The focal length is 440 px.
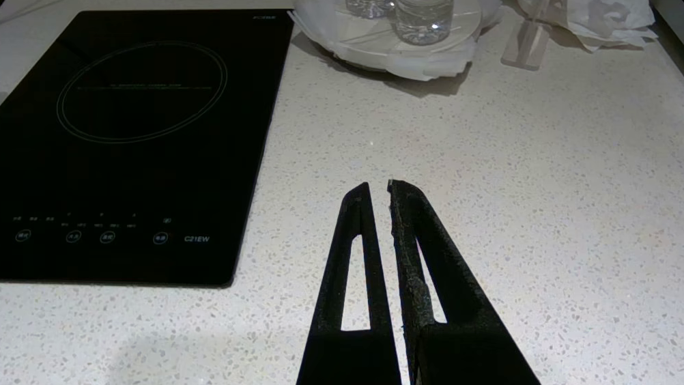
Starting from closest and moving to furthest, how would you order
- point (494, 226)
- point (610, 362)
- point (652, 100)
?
point (610, 362) < point (494, 226) < point (652, 100)

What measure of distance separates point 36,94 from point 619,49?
0.684m

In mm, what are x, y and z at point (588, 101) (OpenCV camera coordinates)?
(265, -98, 469)

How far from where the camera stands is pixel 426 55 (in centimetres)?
45.9

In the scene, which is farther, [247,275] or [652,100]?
[652,100]

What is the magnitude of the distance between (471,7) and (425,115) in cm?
16.3

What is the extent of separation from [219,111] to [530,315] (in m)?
0.358

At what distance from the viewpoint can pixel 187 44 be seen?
1.841 feet

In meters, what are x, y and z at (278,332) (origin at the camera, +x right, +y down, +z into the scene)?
(-0.046, 0.102, 0.318)

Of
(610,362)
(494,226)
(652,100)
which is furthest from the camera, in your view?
(652,100)

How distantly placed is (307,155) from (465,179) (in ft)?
0.497

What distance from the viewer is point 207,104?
48.3cm

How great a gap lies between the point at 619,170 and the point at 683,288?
12.2cm

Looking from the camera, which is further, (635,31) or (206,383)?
(635,31)

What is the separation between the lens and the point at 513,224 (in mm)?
370

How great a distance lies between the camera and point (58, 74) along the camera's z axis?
532 mm

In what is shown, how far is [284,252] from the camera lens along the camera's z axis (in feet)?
1.185

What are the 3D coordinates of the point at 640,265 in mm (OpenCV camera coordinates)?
(236, 58, 340)

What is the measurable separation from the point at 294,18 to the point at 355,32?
79mm

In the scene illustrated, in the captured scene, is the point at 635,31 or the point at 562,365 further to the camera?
the point at 635,31

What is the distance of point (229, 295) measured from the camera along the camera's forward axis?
33.8 centimetres

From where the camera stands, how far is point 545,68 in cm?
50.9

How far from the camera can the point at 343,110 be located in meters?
0.474
